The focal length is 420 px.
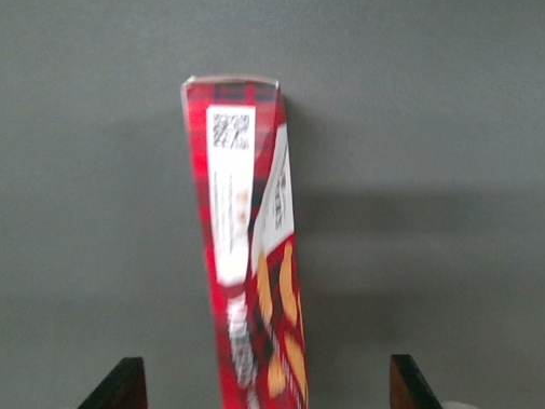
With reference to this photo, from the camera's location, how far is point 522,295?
0.944ft

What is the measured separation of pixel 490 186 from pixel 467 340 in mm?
114

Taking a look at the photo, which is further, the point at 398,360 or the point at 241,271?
the point at 241,271

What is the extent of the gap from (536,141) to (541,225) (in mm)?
58

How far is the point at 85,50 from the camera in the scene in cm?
27.2

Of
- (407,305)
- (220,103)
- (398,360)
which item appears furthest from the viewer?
(407,305)

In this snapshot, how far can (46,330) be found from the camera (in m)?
0.306

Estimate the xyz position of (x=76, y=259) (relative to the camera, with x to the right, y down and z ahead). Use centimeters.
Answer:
(-13.6, 3.8, 29.6)

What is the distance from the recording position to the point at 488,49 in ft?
0.858

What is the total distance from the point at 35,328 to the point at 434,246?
291mm

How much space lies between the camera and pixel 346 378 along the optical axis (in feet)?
0.997

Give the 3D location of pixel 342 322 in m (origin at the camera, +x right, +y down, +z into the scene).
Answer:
(0.051, 0.085, 0.296)

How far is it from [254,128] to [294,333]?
135 mm

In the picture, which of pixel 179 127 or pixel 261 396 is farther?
pixel 179 127

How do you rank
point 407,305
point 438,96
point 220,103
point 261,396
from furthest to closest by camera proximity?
point 407,305 → point 438,96 → point 261,396 → point 220,103

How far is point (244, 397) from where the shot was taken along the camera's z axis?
0.187 metres

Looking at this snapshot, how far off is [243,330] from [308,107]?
0.154 m

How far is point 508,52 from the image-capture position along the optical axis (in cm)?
26.1

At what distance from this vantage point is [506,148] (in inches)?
10.67

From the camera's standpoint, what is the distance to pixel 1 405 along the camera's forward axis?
318mm

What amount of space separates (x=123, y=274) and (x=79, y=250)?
0.111 ft

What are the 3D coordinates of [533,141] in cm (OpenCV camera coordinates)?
(17.4, -4.2, 27.0)
